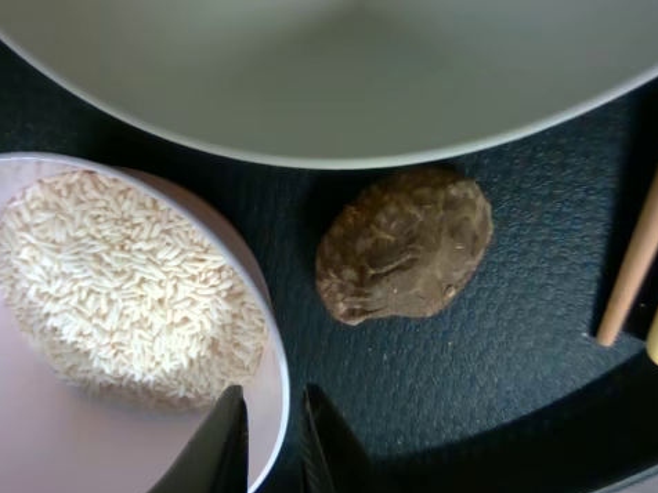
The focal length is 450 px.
How far from the camera would you say the pink bowl at pixel (x=25, y=439) is?
[A] 0.8 inches
[B] 5.9 inches
[C] 3.0 inches
[D] 1.5 inches
Answer: B
Give the horizontal offset in the image from the fingertips to the rice at pixel (x=136, y=312).
[A] right by 1.7 inches
[B] left by 1.7 inches
Answer: B
Is the pink bowl at pixel (x=25, y=439) leftward or rightward of the gripper?
[A] right
[B] left
Answer: B
Relative to the claw's center line in the wrist camera, how far up or down is the pink bowl at pixel (x=25, y=439)?
[A] up by 2.0 inches
[B] down by 2.0 inches
Answer: B
